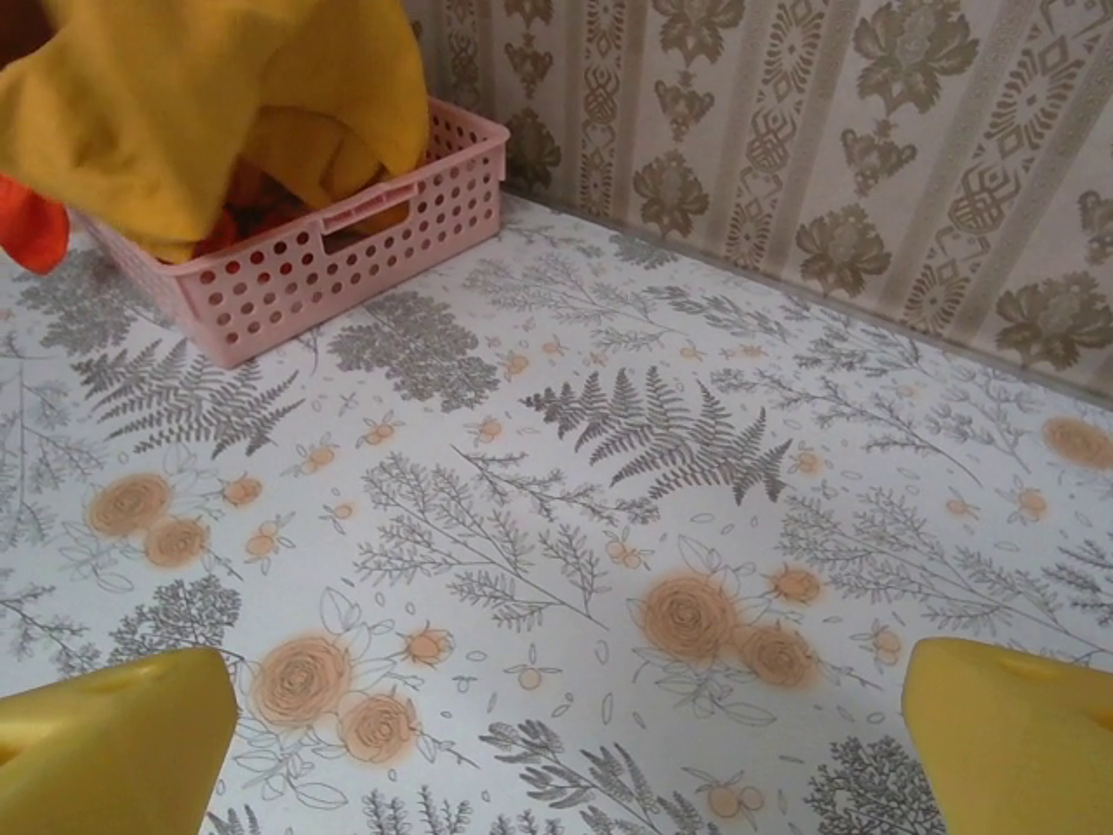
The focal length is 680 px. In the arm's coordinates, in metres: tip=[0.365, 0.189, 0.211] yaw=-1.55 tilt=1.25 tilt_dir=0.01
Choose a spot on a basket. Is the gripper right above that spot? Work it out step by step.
Basket: at (331, 244)
Spot straight below the gripper: below the image
Error right in the image ≈ -0.140 m
Error up in the image ≈ 0.346 m
Image right, in the arm's axes = (cos(yaw), sin(yaw)) = (cos(-1.55), sin(-1.55)) = (0.021, -1.000)
Image up, in the arm's axes = (-sin(yaw), cos(yaw)) = (1.000, 0.021)
Move = error right · image right + error up · image up = -0.140 · (0.021, -1.000) + 0.346 · (1.000, 0.021) = (0.343, 0.147) m
Target = tip + move = (0.365, 0.189) + (0.343, 0.147) = (0.708, 0.336) m
Distance to move = √(0.343² + 0.147²) = 0.373 m
Lined up (within 0.02 m)? 0.373 ≥ 0.02, so no
